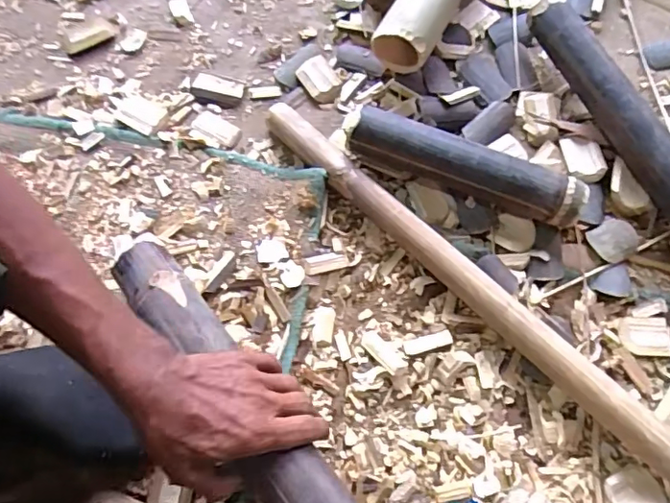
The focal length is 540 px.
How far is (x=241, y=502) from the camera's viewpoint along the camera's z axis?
514 millimetres

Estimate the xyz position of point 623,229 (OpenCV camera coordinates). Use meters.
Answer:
(0.324, -0.024, 0.594)

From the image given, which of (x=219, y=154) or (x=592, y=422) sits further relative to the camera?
(x=219, y=154)

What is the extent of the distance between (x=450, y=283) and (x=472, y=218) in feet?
0.30

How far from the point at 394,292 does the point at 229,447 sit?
24.1cm

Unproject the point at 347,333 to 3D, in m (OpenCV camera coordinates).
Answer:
(0.014, 0.085, 0.569)

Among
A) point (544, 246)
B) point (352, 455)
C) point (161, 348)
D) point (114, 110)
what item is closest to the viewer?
point (161, 348)

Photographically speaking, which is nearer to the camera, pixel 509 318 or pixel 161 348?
pixel 161 348

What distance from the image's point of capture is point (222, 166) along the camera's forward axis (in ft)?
2.06

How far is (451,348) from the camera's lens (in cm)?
55.7

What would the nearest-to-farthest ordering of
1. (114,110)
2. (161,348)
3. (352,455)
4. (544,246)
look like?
1. (161,348)
2. (352,455)
3. (544,246)
4. (114,110)

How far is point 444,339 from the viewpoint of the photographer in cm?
56.1

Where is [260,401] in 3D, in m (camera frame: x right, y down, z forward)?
(-0.060, 0.122, 0.447)

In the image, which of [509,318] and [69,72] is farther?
[69,72]

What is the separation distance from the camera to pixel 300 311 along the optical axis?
57.3cm

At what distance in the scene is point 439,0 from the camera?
610 mm

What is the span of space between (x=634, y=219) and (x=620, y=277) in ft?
0.27

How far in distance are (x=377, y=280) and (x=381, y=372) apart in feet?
0.32

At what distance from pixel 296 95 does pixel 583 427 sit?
49.1 centimetres

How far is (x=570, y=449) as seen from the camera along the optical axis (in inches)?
20.94

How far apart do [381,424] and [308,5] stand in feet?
1.76

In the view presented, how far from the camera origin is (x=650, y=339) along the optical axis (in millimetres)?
559

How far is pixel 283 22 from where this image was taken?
2.314 feet
